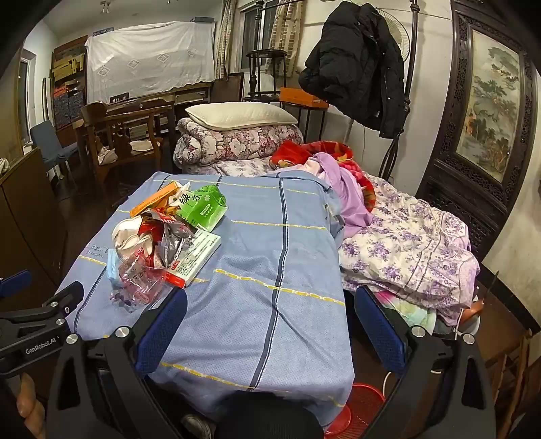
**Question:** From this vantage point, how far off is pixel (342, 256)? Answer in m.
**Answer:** About 0.601 m.

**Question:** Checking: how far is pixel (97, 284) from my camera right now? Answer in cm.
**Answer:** About 24.6 cm.

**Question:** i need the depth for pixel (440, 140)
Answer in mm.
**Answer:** About 774 mm.

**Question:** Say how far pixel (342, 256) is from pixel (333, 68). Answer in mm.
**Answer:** About 733 mm.

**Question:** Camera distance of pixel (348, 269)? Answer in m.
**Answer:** About 0.574 m.

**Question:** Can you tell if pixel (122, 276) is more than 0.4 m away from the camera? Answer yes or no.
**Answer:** No.

